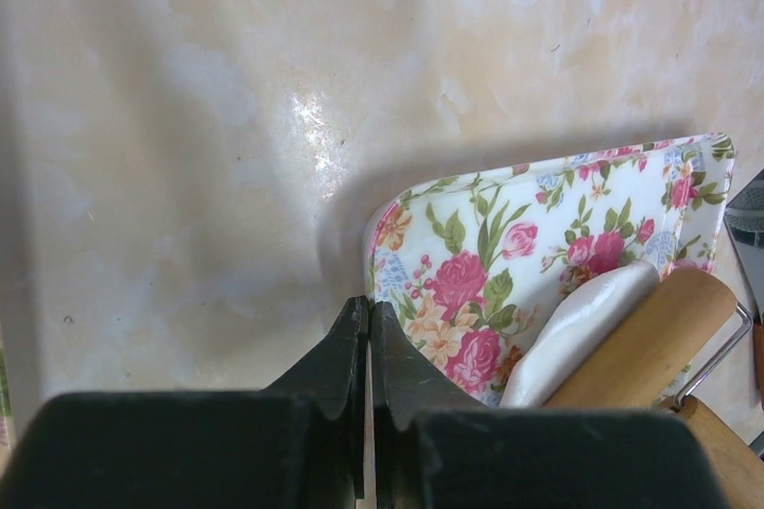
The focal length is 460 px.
The sideways direction that takes the gripper away from the wooden rolling pin located at <662, 334> is left.
Horizontal move in the image needed to bring the wooden rolling pin located at <662, 334> to the floral tray located at <487, 243>: left.
The vertical direction in the picture that takes the wooden rolling pin located at <662, 334> to the floral tray located at <487, 243> is up.
